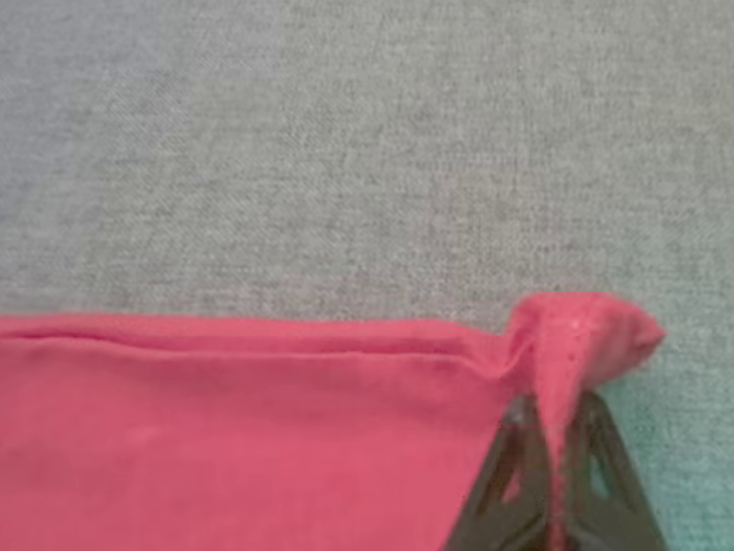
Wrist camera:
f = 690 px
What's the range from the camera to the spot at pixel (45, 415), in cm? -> About 11.9 centimeters from the camera.
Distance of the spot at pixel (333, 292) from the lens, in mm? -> Close to 120 millimeters.
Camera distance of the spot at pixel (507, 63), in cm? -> 14.3 centimeters from the camera.
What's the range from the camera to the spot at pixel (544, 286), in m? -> 0.111 meters.
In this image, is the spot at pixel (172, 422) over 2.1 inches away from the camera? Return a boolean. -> true
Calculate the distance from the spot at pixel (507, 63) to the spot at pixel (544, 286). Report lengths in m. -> I get 0.055 meters.
